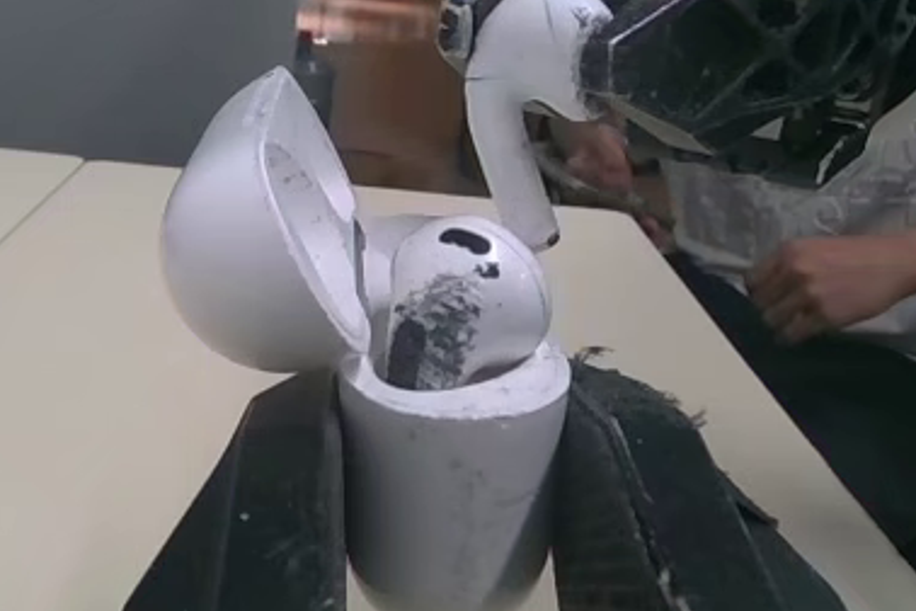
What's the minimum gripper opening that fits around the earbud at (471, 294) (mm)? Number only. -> 14
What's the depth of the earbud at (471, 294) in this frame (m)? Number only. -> 0.081
